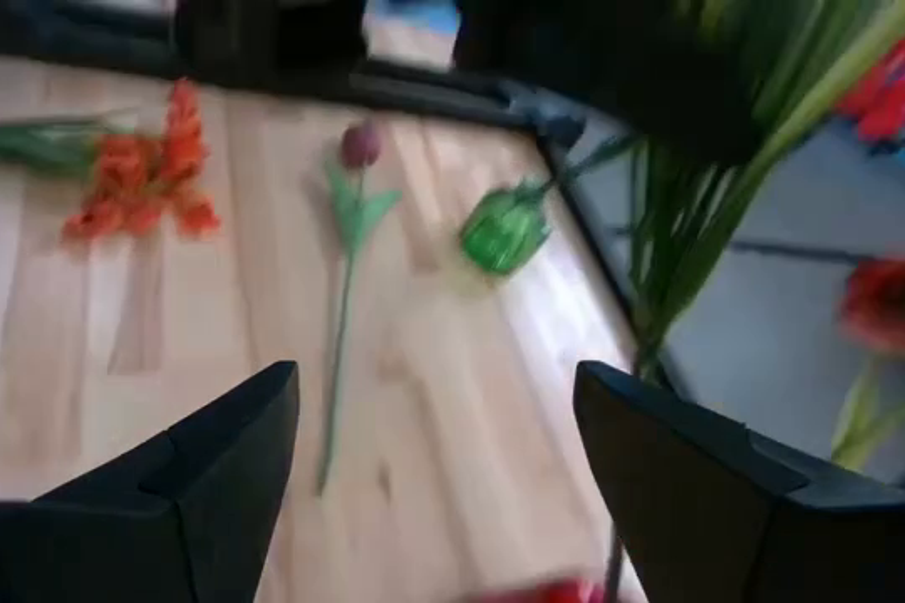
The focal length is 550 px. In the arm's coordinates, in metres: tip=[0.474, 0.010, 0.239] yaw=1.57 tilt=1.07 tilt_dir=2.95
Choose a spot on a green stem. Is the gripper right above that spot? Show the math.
Green stem: pixel (352, 245)
Spot straight below the gripper: (268, 597)
Offset right in the picture ≈ 0.029 m
Offset up in the picture ≈ 0.254 m
Picture right, in the arm's axes = (cos(yaw), sin(yaw)) = (cos(1.57), sin(1.57)) = (0.001, 1.000)
Picture up, in the arm's axes = (-sin(yaw), cos(yaw)) = (-1.000, 0.001)
Move = offset right × picture right + offset up × picture up = 0.029 × (0.001, 1.000) + 0.254 × (-1.000, 0.001) = (-0.254, 0.029) m
Goal = tip + move = (0.474, 0.010) + (-0.254, 0.029) = (0.220, 0.039) m
Length of the move = √((-0.254)² + 0.029²) = 0.256 m
Lined up (within 0.02 m)? 0.256 ≥ 0.02, so no
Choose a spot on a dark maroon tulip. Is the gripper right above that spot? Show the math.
Dark maroon tulip: pixel (359, 149)
Spot straight below the gripper: (268, 597)
Offset right in the picture ≈ 0.025 m
Offset up in the picture ≈ 0.355 m
Picture right, in the arm's axes = (cos(yaw), sin(yaw)) = (cos(1.57), sin(1.57)) = (0.001, 1.000)
Picture up, in the arm's axes = (-sin(yaw), cos(yaw)) = (-1.000, 0.001)
Move = offset right × picture right + offset up × picture up = 0.025 × (0.001, 1.000) + 0.355 × (-1.000, 0.001) = (-0.355, 0.025) m
Goal = tip + move = (0.474, 0.010) + (-0.355, 0.025) = (0.119, 0.035) m
Length of the move = √((-0.355)² + 0.025²) = 0.356 m
Lined up (within 0.02 m)? 0.356 ≥ 0.02, so no
